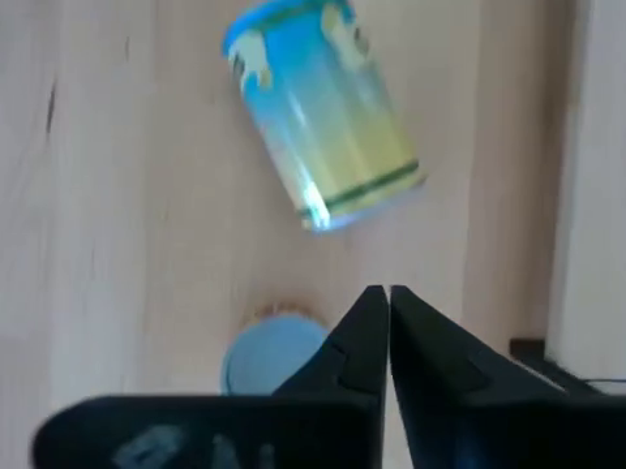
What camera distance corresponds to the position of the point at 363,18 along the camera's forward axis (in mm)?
244

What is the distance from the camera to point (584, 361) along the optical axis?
21.9 cm

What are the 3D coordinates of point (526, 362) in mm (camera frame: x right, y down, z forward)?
(126, 76, 242)

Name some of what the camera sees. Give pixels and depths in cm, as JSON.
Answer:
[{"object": "blue-and-yellow can", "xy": [320, 117], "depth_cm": 18.1}]

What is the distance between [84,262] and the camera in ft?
0.779

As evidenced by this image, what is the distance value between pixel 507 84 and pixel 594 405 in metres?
0.263

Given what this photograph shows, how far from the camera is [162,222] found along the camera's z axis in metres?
0.240

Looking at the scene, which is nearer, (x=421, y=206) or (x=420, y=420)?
(x=420, y=420)

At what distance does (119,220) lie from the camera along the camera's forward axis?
23.8cm

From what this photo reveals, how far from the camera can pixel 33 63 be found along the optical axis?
23.1 centimetres

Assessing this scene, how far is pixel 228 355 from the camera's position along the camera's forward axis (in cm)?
21.6

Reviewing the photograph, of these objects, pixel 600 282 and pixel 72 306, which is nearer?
pixel 600 282

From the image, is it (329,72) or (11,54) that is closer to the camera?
(329,72)

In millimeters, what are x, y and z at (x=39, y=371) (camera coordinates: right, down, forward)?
(-148, 75, 238)

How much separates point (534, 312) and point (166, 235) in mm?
228

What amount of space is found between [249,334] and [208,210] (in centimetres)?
7.4

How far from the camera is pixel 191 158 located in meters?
0.240

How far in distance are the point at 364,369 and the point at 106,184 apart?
217mm
